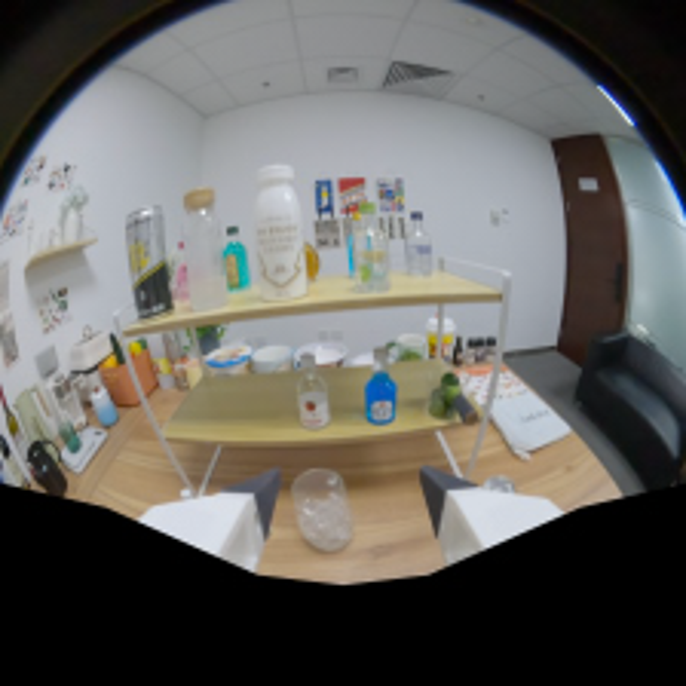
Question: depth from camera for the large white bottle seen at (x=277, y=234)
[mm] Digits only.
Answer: 243

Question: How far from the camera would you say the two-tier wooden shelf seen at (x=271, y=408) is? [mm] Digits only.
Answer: 386

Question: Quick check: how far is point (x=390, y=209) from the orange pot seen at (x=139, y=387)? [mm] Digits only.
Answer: 2033

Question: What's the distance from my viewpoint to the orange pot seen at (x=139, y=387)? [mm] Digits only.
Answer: 283

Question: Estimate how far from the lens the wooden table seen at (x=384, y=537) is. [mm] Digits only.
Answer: 314

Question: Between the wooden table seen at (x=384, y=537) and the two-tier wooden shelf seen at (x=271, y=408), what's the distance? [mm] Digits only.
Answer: 262

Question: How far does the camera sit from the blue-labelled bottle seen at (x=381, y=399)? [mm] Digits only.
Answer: 319

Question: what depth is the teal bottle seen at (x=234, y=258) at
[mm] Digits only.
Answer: 355

